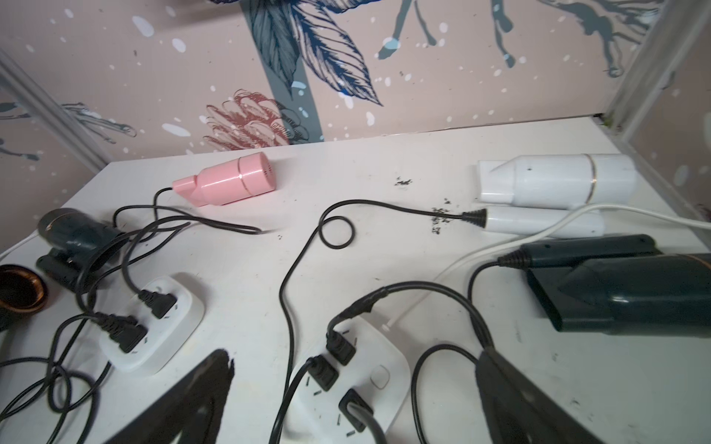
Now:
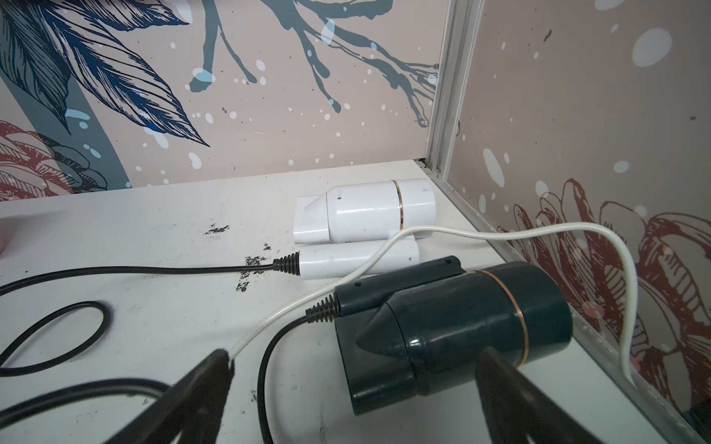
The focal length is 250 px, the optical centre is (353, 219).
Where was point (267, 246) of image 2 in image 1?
[447, 201]
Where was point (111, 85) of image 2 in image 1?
[323, 60]
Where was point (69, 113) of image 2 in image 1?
[294, 84]
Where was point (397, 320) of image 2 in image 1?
[600, 280]
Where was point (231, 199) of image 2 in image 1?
[405, 156]
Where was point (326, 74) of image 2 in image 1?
[508, 28]
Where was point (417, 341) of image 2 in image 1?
[619, 298]
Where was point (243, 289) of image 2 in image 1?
[437, 232]
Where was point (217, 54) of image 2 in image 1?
[407, 22]
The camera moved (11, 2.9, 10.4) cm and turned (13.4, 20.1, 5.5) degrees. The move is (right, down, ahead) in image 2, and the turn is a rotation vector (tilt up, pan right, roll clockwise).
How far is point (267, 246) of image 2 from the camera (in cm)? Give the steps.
In image 1: (447, 201)
Lens distortion: small
Corrected for the turn = (447, 201) rotated by (-13.4, -20.1, -5.5) degrees = (356, 255)
Disparity in x = 356 - 267 = 89 px
Pixels from centre = 356 - 353 = 3 px
Depth = (focal length * move right - pixels from centre * move ahead) / disparity = (250 * 11 - 3 * 10.4) / 89 = (2750 - 31.2) / 89 = 2718.8 / 89 = 30.5 cm
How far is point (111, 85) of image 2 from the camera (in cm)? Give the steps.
In image 1: (323, 60)
Lens distortion: small, but non-square pixels can throw off triangulation
Estimated depth ~ 36.7 cm
